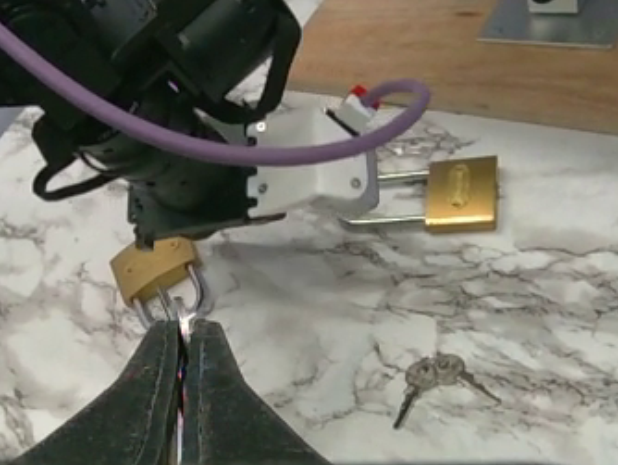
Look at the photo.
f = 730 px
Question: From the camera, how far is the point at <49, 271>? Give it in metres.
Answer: Around 0.613 metres.

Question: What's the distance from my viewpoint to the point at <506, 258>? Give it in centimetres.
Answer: Roughly 47.5 centimetres.

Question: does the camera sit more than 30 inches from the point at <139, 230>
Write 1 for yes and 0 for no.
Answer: 0

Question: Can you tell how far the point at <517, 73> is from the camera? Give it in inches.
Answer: 21.8 inches or so.

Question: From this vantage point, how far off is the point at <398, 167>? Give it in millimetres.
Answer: Around 552 millimetres.

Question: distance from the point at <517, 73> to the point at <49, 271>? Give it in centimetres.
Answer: Around 41.1 centimetres.

